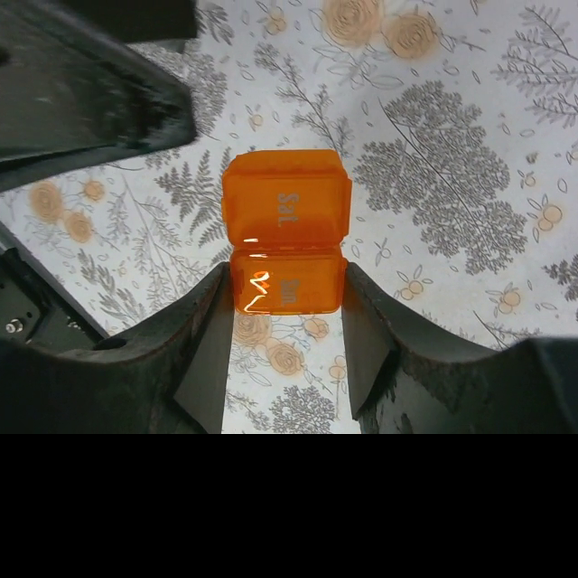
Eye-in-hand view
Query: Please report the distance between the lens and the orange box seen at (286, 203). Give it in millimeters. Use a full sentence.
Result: Looking through the camera, the orange box seen at (286, 203) is about 121 mm away.
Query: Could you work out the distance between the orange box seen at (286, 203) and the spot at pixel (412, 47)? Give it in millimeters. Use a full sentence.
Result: The segment joining the orange box seen at (286, 203) and the spot at pixel (412, 47) has a length of 181 mm.
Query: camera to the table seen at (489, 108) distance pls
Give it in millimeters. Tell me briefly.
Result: The depth of the table seen at (489, 108) is 241 mm.
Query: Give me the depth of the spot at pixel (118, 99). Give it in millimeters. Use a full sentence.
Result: The photo places the spot at pixel (118, 99) at a depth of 75 mm.
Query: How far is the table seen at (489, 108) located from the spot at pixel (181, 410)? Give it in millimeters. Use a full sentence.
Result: The actual distance between the table seen at (489, 108) and the spot at pixel (181, 410) is close to 244 mm.
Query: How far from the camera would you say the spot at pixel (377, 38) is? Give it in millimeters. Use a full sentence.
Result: The distance between the camera and the spot at pixel (377, 38) comes out to 252 mm.
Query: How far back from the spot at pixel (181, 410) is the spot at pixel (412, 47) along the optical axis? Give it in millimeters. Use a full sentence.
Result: The spot at pixel (412, 47) is more remote from the camera than the spot at pixel (181, 410) by 172 mm.
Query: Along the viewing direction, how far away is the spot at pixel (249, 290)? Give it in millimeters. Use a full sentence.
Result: The camera sees the spot at pixel (249, 290) at a depth of 136 mm.
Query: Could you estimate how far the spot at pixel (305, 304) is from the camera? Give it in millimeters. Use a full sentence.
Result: The range from the camera to the spot at pixel (305, 304) is 139 mm.
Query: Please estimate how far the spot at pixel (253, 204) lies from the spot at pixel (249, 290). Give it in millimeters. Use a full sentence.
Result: Measured in 3D, the distance from the spot at pixel (253, 204) to the spot at pixel (249, 290) is 33 mm.
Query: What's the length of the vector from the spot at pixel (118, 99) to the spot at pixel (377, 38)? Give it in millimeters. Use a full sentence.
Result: Measured in 3D, the distance from the spot at pixel (118, 99) to the spot at pixel (377, 38) is 219 mm.
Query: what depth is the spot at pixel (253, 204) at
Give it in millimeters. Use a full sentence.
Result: The scene depth at the spot at pixel (253, 204) is 122 mm.
